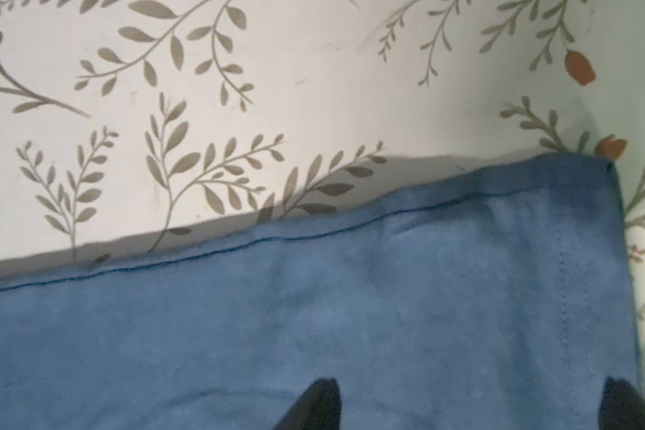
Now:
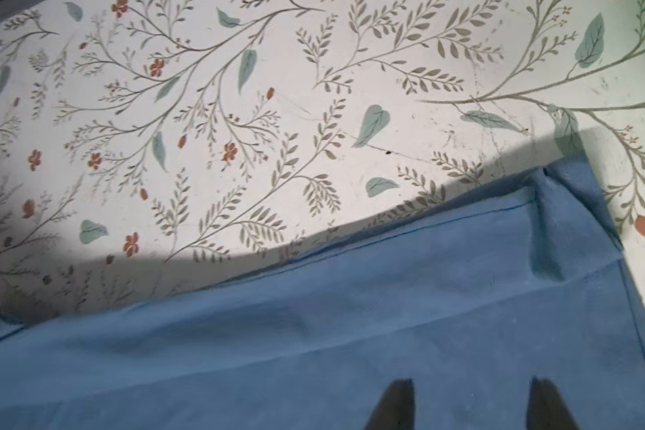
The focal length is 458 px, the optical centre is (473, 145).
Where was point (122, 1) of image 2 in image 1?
out of view
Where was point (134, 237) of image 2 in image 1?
out of view
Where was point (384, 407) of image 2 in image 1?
on the gripper
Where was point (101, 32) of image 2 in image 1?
out of view
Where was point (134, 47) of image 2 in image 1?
out of view
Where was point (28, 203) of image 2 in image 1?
out of view
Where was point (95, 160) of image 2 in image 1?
out of view
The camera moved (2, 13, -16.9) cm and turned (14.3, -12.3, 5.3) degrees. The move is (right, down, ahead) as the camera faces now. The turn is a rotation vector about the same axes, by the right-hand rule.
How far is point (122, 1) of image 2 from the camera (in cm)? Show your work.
Same point in image 1: out of view, so can't triangulate
Depth ≈ 39.6 cm
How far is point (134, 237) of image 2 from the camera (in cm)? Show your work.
Same point in image 1: out of view, so can't triangulate
Depth ≈ 35.1 cm
